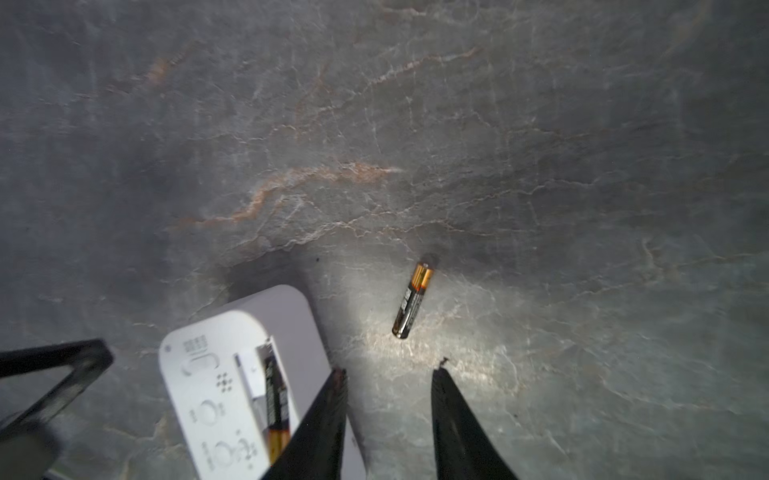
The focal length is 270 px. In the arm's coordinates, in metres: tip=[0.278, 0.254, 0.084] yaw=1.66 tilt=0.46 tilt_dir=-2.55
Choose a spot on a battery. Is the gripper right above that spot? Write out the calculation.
Battery: pixel (423, 272)
Where the gripper would land: (412, 321)
Error right in the picture ≈ 0.005 m
Error up in the picture ≈ 0.027 m
Picture right, in the arm's axes = (cos(yaw), sin(yaw)) = (cos(1.66), sin(1.66)) = (-0.089, 0.996)
Picture up, in the arm's axes = (-sin(yaw), cos(yaw)) = (-0.996, -0.089)
Move = error right × picture right + error up × picture up = 0.005 × (-0.089, 0.996) + 0.027 × (-0.996, -0.089) = (-0.027, 0.003) m
Target = tip + move = (0.278, 0.254) + (-0.027, 0.003) = (0.251, 0.257) m
Length of the move = √((-0.027)² + 0.003²) = 0.027 m
Lined up (within 0.02 m)? 0.027 ≥ 0.02, so no
